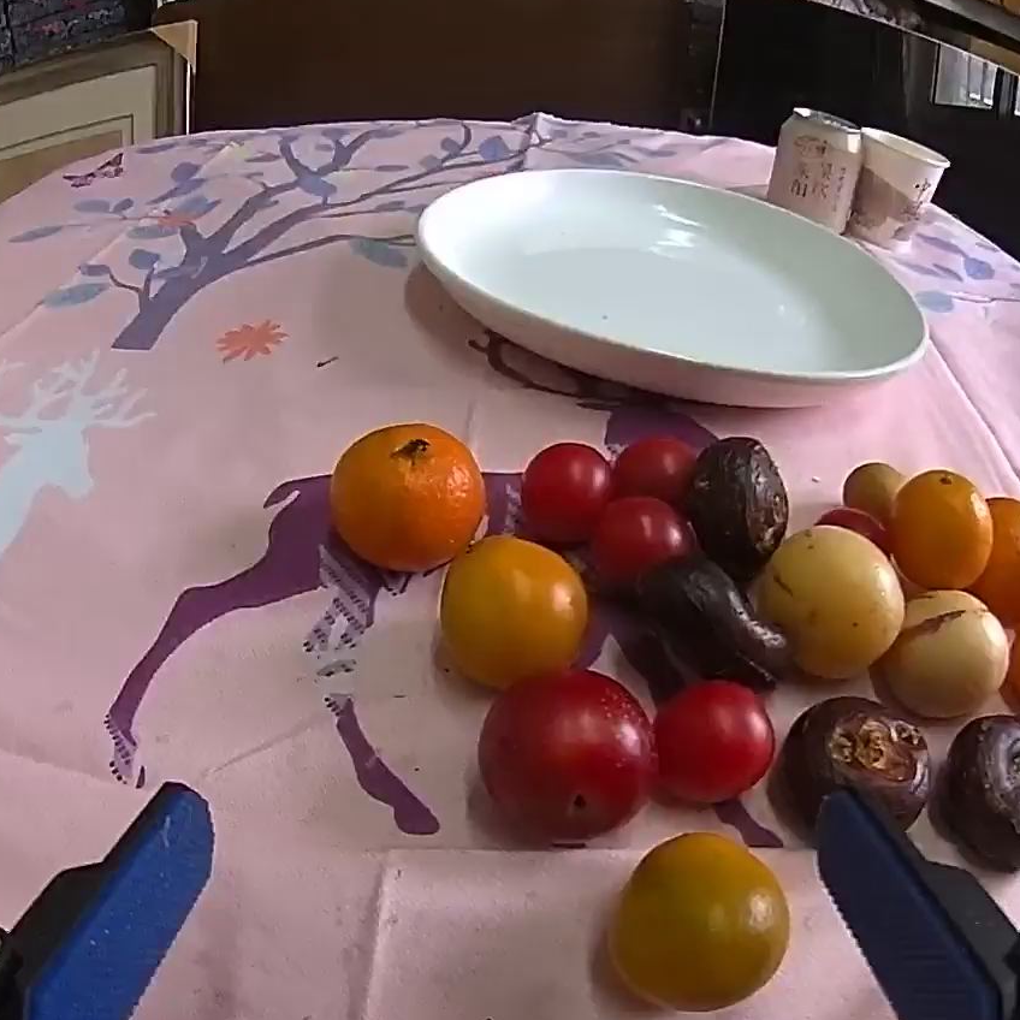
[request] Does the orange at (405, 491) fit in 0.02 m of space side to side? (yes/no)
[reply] No
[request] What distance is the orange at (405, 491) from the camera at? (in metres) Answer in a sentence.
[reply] Along the camera's viewing axis, the orange at (405, 491) is 0.199 m out.
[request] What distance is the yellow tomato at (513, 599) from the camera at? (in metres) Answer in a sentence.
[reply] The image puts the yellow tomato at (513, 599) at a depth of 0.177 m.
